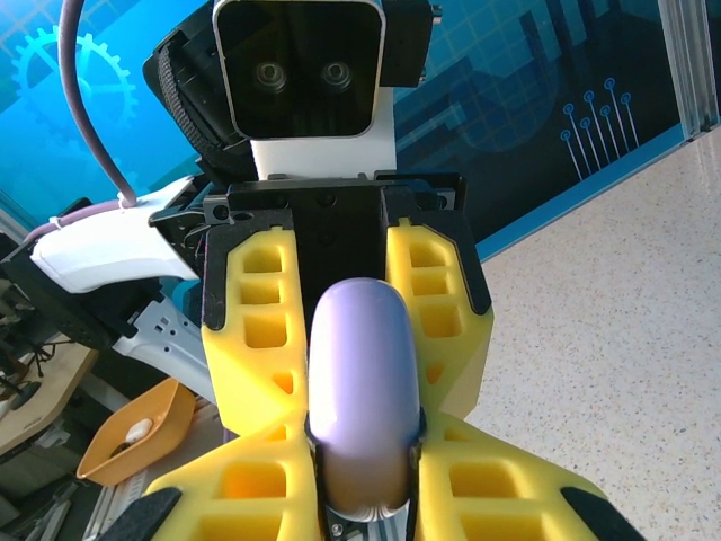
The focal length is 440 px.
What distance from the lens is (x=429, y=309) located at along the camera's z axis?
118 millimetres

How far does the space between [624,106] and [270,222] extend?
2.676 feet

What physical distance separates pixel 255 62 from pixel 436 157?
2.170 feet

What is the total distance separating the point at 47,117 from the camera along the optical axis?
63.7 cm

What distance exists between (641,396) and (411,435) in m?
0.494

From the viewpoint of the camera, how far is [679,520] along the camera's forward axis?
374 mm

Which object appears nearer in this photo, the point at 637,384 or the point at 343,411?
the point at 343,411

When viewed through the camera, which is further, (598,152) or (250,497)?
(598,152)

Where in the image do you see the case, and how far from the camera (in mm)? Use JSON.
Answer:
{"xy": [363, 395], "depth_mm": 72}

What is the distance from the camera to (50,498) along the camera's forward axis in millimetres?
2692

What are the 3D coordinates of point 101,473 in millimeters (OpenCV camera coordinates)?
(-499, 382, 837)

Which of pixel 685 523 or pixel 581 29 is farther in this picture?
pixel 581 29

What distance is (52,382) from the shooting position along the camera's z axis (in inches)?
61.11

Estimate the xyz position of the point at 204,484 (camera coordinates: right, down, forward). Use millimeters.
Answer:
(-23, 30, 63)

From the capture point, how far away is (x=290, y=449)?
7.4cm

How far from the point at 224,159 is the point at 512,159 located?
63.9cm

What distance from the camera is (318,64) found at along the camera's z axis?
0.117 m

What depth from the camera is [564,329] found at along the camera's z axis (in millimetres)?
576
